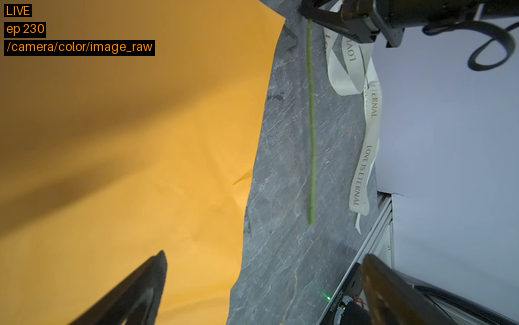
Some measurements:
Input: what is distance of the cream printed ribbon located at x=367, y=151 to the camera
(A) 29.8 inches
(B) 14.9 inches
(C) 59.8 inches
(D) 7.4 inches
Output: (B)
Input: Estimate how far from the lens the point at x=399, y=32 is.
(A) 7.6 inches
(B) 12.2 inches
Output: (A)
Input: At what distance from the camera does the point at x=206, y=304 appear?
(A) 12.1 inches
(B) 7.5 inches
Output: (B)
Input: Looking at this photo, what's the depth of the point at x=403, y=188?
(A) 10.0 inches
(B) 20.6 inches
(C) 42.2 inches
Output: (B)
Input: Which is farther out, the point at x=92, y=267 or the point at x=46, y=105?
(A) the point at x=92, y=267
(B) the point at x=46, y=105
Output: (A)
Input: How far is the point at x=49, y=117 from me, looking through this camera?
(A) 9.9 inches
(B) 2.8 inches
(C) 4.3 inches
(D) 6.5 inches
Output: (C)
